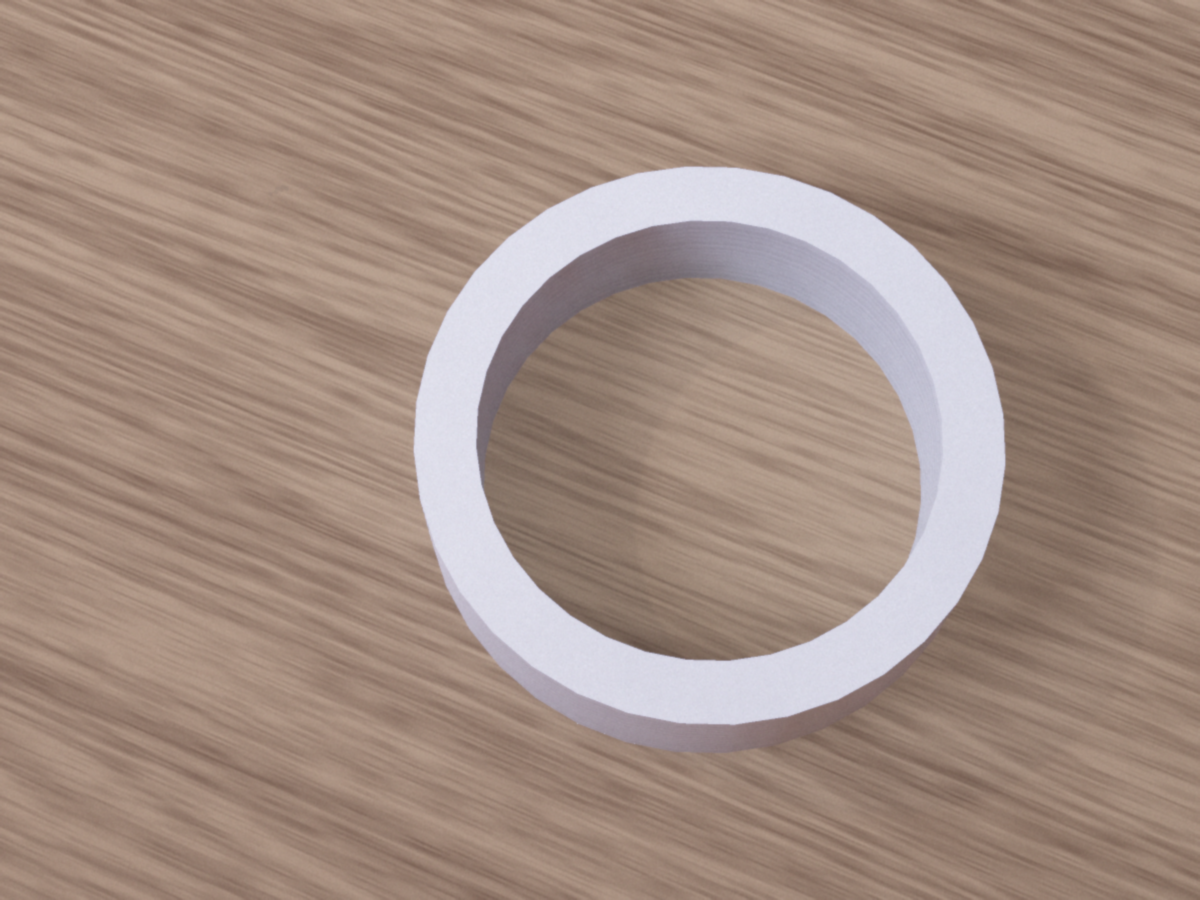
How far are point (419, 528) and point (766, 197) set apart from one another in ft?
0.269

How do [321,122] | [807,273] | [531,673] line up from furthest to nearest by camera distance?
[321,122] > [807,273] > [531,673]

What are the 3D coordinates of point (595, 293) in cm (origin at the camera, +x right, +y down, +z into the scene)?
(-0.1, -2.8, 36.4)

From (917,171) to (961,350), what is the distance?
0.167 feet

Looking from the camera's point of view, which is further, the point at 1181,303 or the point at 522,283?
the point at 1181,303

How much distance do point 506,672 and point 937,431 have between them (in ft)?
0.270

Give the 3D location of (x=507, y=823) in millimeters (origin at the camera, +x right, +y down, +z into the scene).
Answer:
(-15, 61, 338)

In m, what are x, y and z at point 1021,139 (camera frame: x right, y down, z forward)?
(0.078, -0.057, 0.379)

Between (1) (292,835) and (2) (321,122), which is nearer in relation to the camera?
(1) (292,835)

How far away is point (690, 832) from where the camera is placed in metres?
0.338

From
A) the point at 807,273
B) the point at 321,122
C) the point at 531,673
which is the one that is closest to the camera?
the point at 531,673

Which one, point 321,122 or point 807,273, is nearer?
point 807,273

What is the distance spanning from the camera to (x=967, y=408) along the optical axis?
0.336m

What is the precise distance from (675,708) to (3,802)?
0.371 feet

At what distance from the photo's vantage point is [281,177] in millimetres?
376

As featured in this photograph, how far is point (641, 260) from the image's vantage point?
14.13 inches

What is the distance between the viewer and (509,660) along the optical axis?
0.334m

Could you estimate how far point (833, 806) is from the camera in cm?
33.9

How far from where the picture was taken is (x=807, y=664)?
32.2 centimetres

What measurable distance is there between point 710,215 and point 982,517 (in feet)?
0.224

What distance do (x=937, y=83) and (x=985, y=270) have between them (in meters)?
0.038

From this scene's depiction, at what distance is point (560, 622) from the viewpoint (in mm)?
325

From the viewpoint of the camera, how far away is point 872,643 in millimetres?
324
